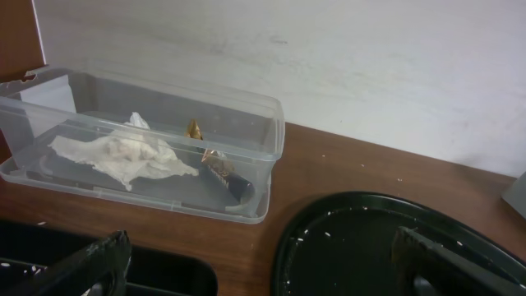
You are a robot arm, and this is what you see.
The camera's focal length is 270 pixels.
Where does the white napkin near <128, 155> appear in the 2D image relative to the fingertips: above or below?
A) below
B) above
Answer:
B)
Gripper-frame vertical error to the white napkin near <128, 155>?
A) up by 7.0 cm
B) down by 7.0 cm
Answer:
B)
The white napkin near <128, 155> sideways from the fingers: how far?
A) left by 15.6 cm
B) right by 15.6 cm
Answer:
A)
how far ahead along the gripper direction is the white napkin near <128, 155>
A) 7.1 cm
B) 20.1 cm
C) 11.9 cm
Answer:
B)
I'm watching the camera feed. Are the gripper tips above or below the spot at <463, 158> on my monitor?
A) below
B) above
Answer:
A)
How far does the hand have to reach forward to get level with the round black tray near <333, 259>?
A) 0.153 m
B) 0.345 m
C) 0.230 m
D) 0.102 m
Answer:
A)
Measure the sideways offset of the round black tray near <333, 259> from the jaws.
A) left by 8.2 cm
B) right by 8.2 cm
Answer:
B)
